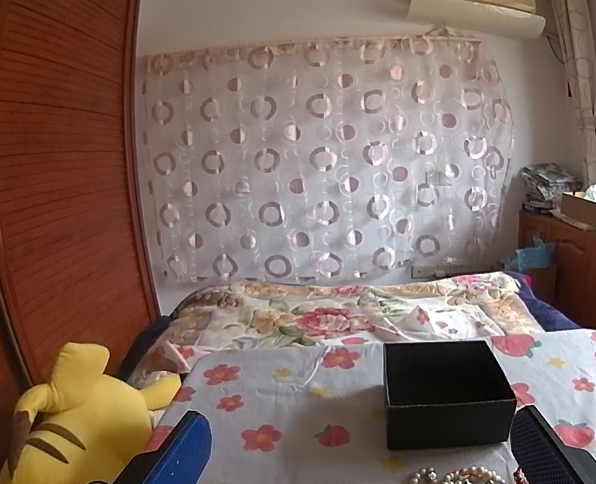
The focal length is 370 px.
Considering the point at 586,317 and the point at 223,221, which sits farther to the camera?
the point at 223,221

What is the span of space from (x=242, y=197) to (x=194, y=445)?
85.69 inches

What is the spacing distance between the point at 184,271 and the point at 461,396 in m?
2.161

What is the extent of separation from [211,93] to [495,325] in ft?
6.450

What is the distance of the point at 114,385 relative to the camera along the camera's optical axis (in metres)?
0.646

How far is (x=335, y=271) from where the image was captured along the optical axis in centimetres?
229.3

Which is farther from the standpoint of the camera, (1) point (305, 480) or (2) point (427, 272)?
(2) point (427, 272)

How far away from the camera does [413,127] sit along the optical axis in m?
2.089

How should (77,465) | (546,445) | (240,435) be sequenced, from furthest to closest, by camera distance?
(77,465)
(240,435)
(546,445)

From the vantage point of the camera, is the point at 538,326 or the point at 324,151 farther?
the point at 324,151

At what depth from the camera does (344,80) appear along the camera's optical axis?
206.2cm

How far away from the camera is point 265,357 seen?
53.3cm

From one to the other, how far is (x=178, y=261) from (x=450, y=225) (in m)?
1.723

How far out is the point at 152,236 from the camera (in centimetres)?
228.5

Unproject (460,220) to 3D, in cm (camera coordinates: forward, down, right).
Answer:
(215.7, -15.5, 99.4)

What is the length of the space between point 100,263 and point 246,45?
162.9 centimetres

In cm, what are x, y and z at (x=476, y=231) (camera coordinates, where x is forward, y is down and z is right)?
(215.6, -9.7, 110.7)

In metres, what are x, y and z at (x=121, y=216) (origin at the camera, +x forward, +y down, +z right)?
(1.204, -0.111, -0.619)

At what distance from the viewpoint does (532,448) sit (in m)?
0.076

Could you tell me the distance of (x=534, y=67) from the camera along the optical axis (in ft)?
6.388

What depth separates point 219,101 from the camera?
2.115 meters

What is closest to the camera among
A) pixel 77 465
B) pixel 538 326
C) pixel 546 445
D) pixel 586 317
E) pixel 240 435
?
pixel 546 445

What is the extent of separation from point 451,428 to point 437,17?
233.5 cm
